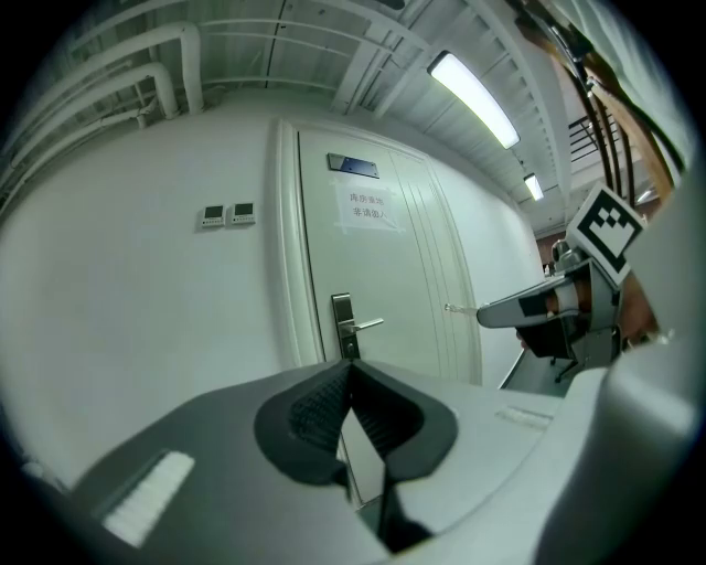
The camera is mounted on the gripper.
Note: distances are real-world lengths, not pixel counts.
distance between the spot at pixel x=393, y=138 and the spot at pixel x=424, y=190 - 46.4 centimetres
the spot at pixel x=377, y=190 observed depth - 76.4 centimetres
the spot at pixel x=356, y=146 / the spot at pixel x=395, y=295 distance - 83.4 centimetres
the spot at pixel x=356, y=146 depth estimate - 77.5 centimetres
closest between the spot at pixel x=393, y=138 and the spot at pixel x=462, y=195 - the spot at pixel x=393, y=138
